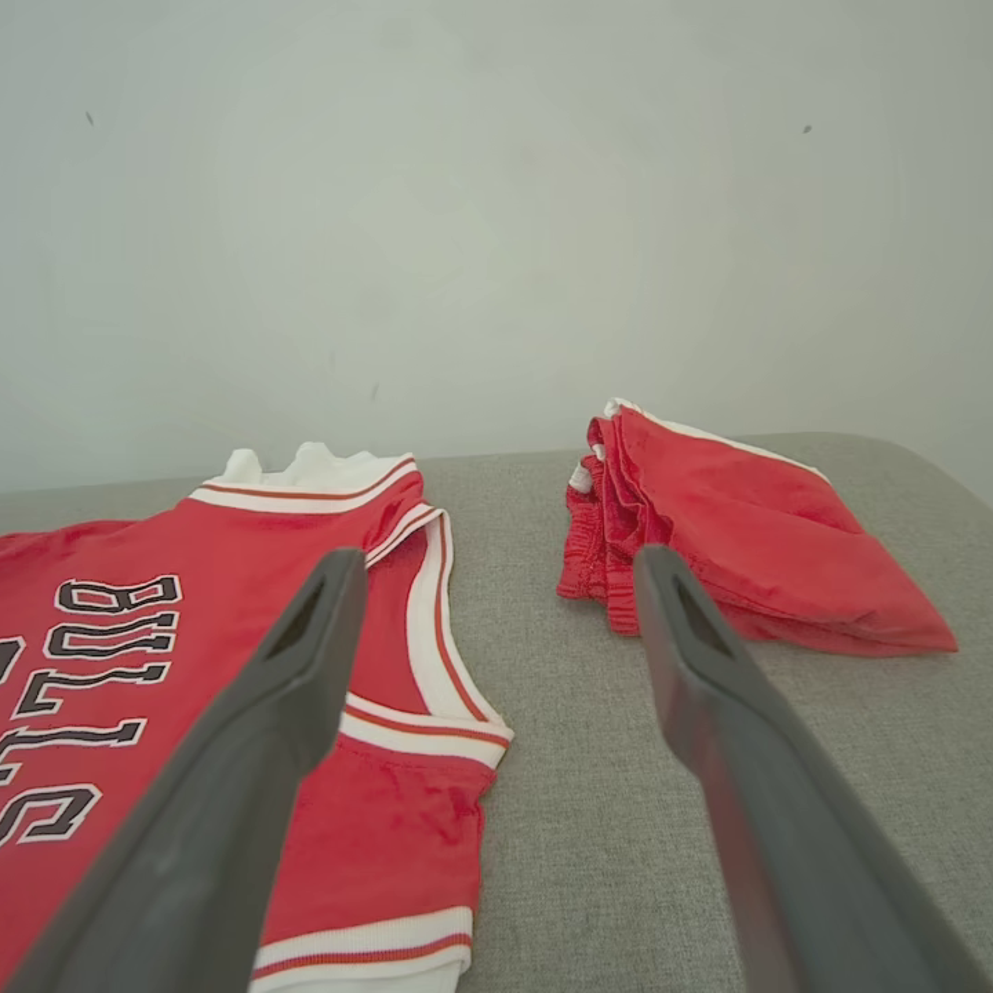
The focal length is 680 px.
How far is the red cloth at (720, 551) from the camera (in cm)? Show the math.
Actual size ≈ 19.1 cm
Opposite edges: (567, 499), (949, 630)
Apparent size = √((949 - 567)² + (630 - 499)²) = 404 px
Distance from the camera = focal length · actual size / apparent size = 680 · 19.1 / 404 = 32.1 cm
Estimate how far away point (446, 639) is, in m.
0.307
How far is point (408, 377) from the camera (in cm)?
61.4
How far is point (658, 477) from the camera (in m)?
0.335
